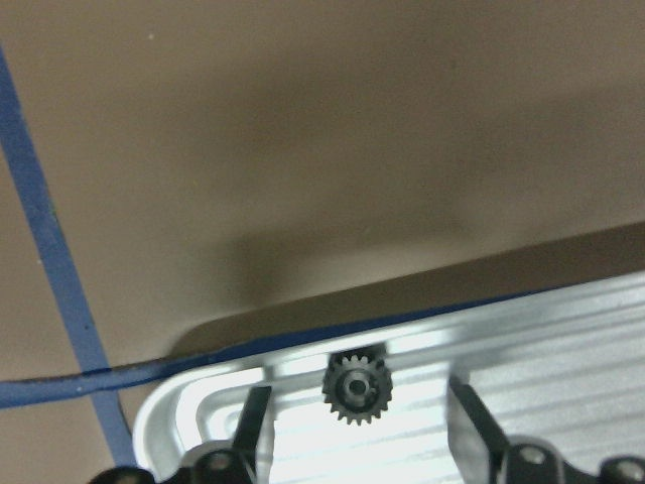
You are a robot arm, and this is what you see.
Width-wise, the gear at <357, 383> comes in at 0.8in.
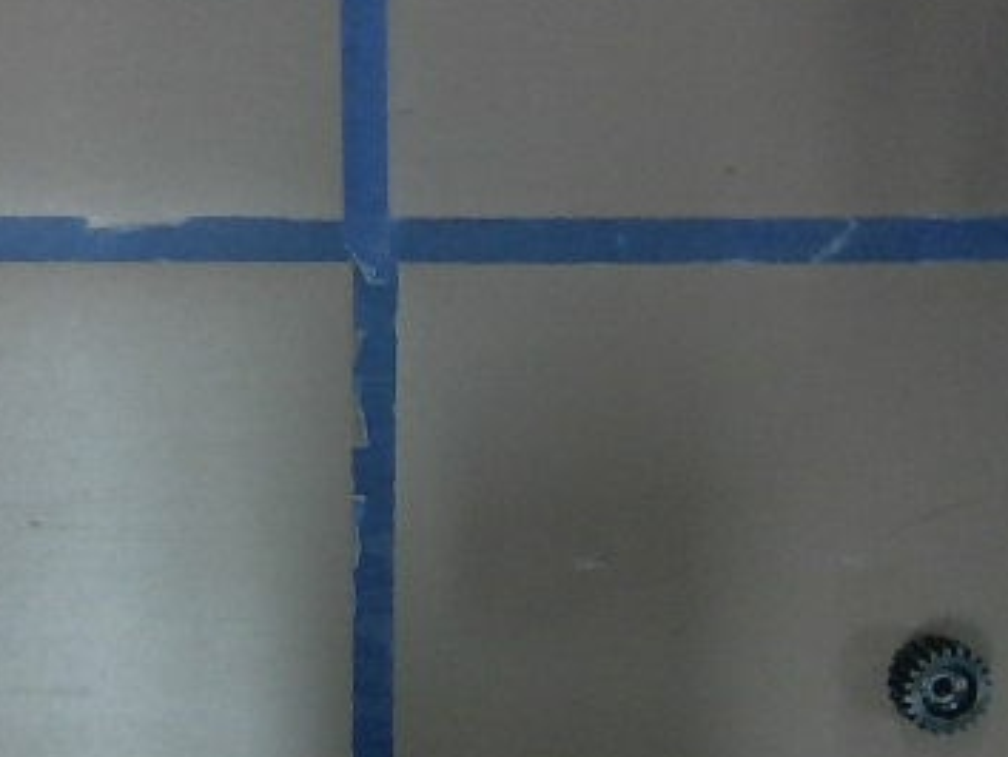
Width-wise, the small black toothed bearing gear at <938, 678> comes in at 0.9in.
